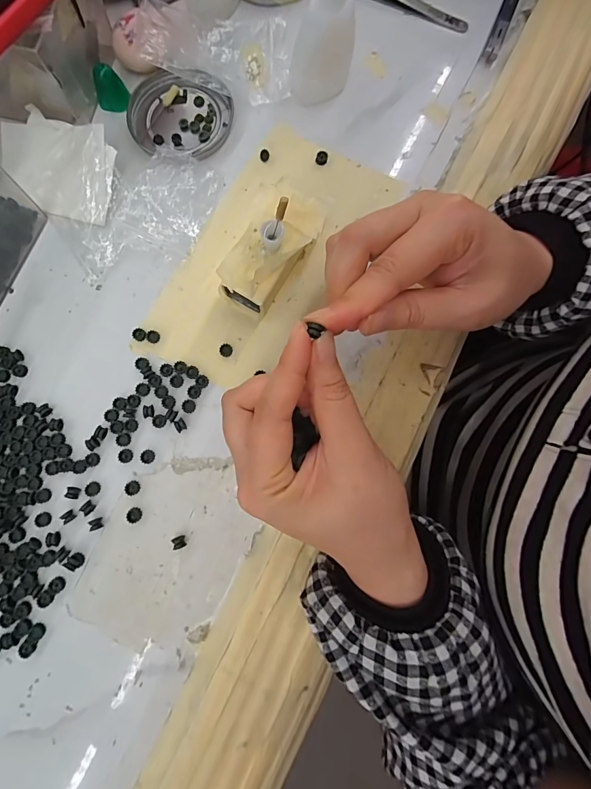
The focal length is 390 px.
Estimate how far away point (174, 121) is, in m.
0.292
